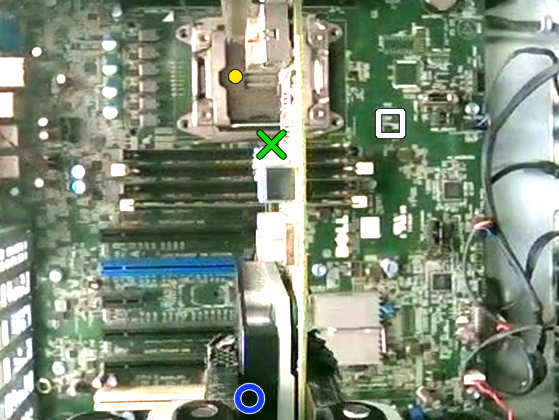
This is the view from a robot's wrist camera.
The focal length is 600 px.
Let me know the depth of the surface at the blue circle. 134 mm
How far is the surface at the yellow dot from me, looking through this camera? 364 mm
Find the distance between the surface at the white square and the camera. 379 mm
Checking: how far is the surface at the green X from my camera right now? 369 mm
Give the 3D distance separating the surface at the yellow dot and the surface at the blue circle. 263 mm
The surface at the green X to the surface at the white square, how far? 76 mm
